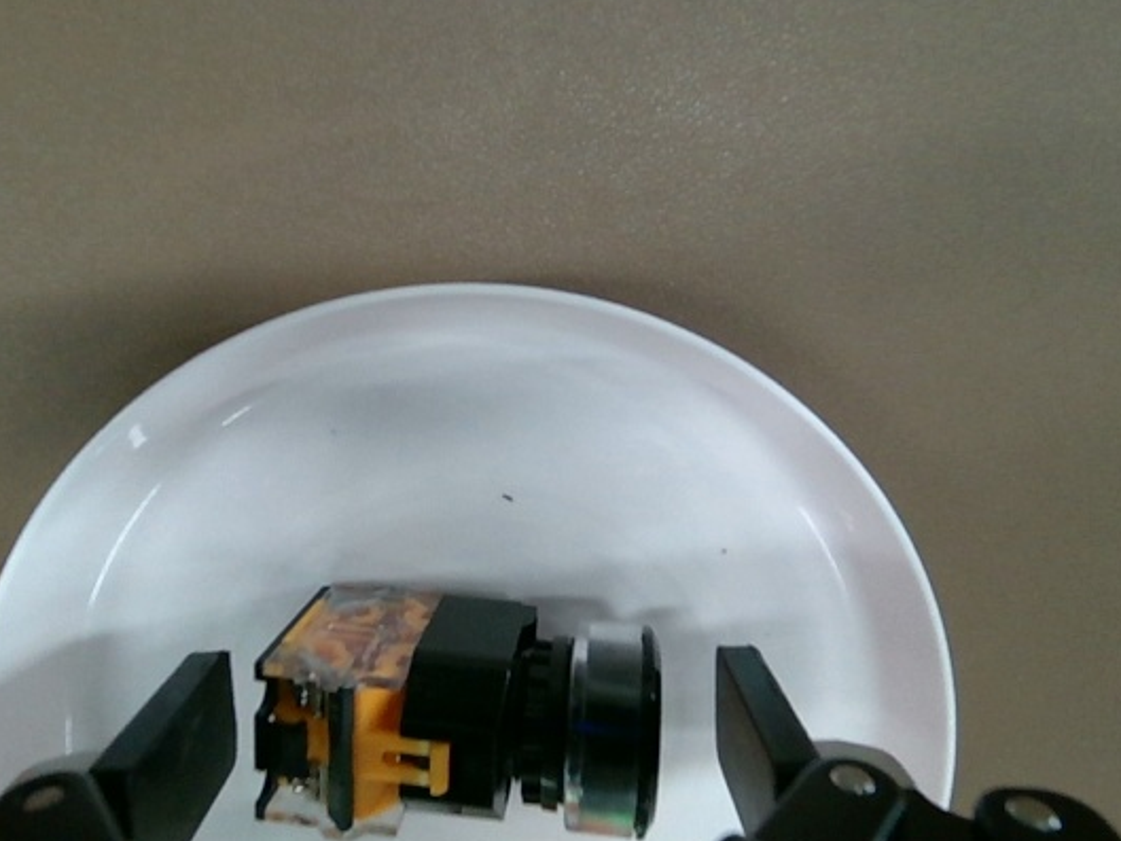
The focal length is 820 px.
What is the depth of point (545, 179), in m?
0.158
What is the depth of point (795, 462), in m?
0.158
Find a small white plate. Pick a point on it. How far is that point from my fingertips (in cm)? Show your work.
Where the fingertips would meet: at (473, 664), depth ≈ 16.4 cm
Small white plate: at (558, 452), depth ≈ 16.2 cm
Forward = object depth − fingertip depth = 16.2 − 16.4 = -0.2 cm
Right of the fingertips ≈ 1.7 cm
Down from the fingertips ≈ -4.3 cm
Straight-line distance = √(forward² + right² + down²) = √((-0.2)² + 1.7² + (-4.3)²) = 4.6 cm
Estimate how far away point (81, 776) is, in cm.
11.0
